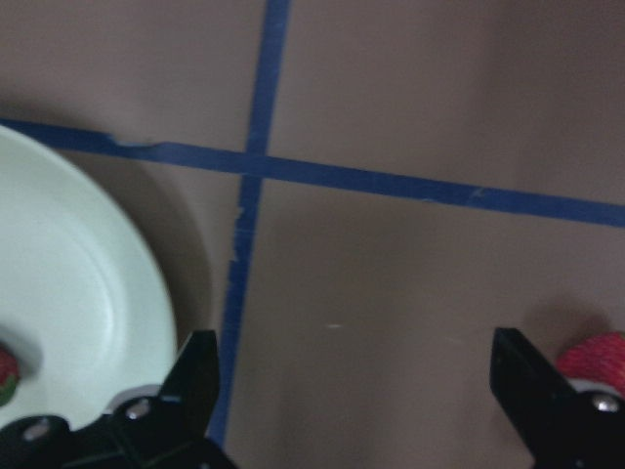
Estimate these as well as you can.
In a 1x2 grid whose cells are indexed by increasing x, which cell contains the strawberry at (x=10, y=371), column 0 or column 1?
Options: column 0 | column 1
column 0
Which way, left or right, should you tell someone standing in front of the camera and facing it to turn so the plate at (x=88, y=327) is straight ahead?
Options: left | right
right
